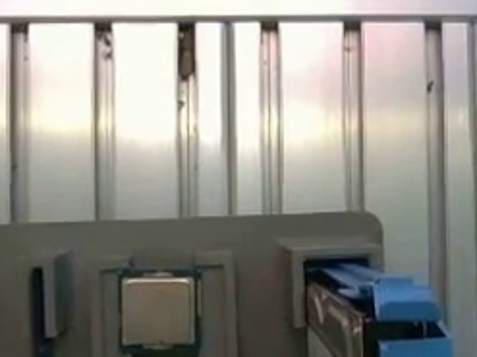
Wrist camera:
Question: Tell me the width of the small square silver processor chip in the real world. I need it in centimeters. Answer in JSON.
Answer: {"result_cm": 3.4}

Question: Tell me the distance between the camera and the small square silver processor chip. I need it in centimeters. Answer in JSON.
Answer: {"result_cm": 34.2}

